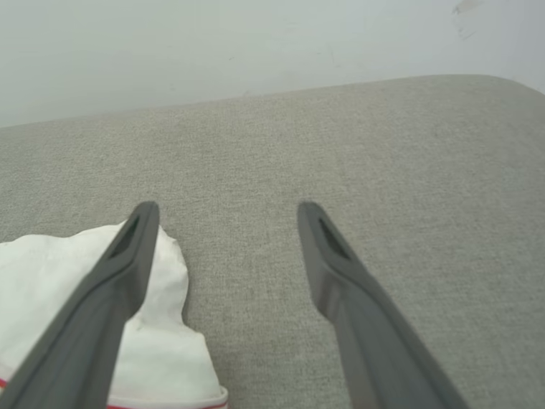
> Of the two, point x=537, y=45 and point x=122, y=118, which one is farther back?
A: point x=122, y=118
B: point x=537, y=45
B
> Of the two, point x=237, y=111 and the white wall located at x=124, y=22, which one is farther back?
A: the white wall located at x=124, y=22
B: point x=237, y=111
A
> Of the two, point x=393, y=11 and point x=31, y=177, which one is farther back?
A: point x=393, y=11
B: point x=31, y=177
A
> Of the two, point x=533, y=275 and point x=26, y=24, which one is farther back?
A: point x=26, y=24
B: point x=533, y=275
A
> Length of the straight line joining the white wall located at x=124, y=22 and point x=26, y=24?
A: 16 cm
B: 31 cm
A
